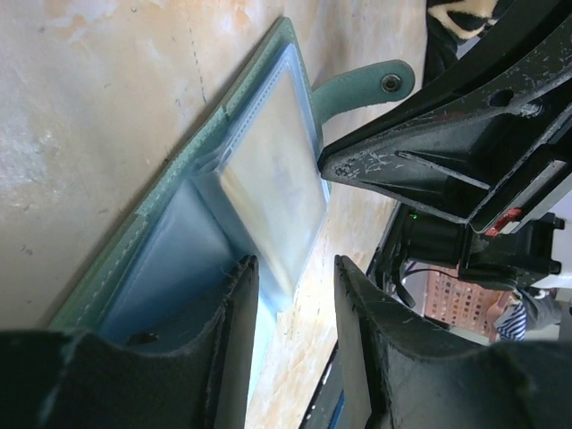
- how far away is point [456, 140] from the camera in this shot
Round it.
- Around 17 cm.
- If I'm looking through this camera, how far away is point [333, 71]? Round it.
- Estimated at 21 cm.
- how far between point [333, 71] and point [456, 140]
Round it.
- I get 8 cm.
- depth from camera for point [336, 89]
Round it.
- Close to 18 cm.
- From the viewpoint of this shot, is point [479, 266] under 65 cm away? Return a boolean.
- true
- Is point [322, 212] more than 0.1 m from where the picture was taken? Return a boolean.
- true
